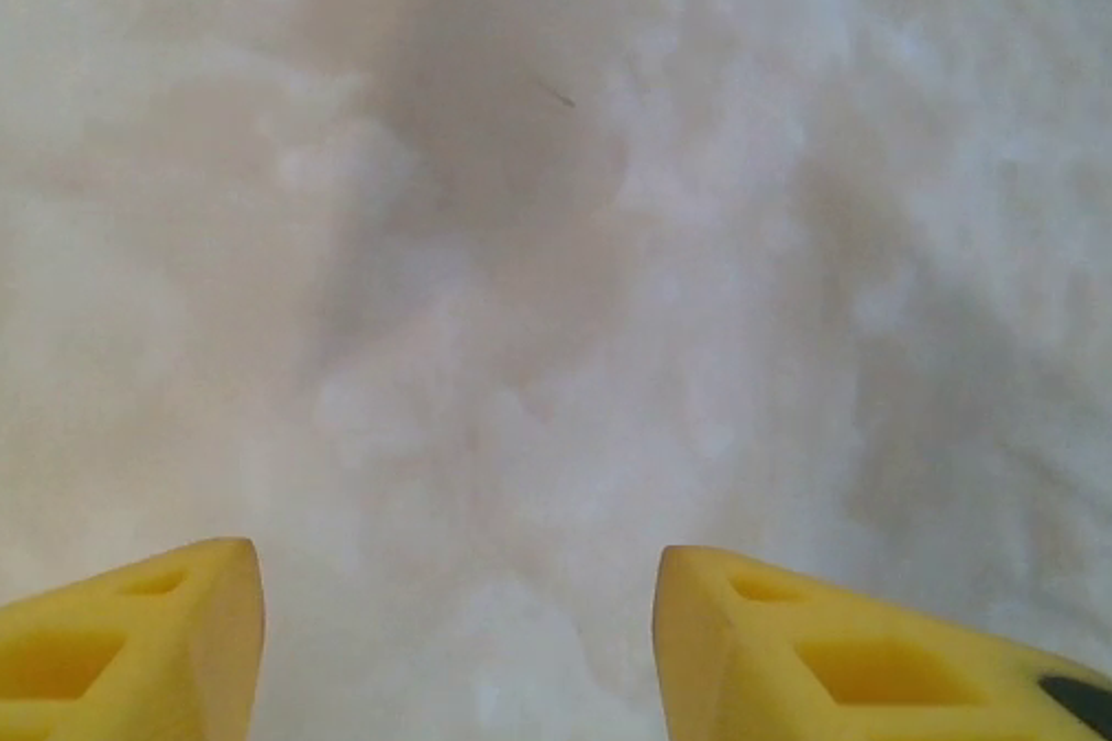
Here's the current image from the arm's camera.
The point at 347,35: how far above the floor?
Its height is 0.0cm.
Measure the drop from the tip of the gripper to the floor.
The tips are 3.3cm up.
